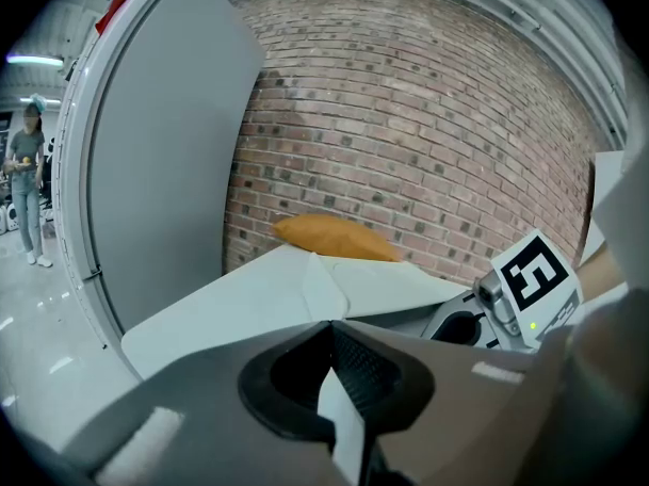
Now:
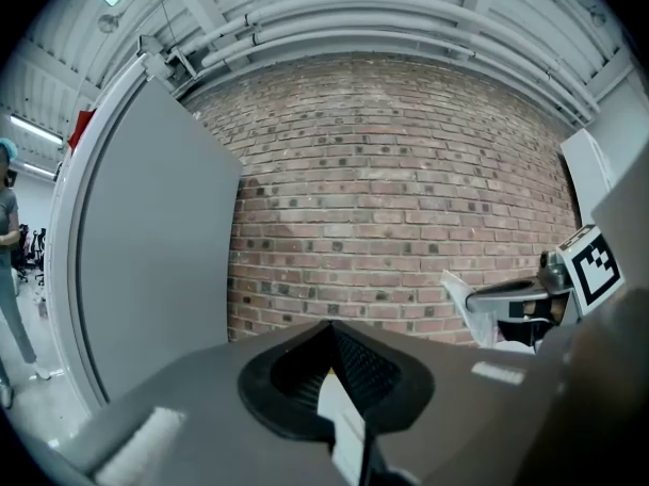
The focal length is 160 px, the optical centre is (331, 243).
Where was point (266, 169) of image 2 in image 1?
[290, 63]
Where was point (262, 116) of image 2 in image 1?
[294, 18]
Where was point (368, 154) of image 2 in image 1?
[397, 66]
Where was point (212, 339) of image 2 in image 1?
[208, 212]
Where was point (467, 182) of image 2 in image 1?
[488, 125]
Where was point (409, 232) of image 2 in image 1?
[420, 146]
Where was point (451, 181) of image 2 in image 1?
[473, 117]
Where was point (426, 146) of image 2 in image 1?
[457, 79]
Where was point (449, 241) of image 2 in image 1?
[456, 168]
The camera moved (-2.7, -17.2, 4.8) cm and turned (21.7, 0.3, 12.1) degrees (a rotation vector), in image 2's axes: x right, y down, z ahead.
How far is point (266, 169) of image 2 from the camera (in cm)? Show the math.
In image 1: (290, 63)
Lens distortion: too large to triangulate
Estimated depth ≈ 67.9 cm
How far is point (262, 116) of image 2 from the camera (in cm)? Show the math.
In image 1: (294, 18)
Lens distortion: too large to triangulate
Estimated depth ≈ 73.3 cm
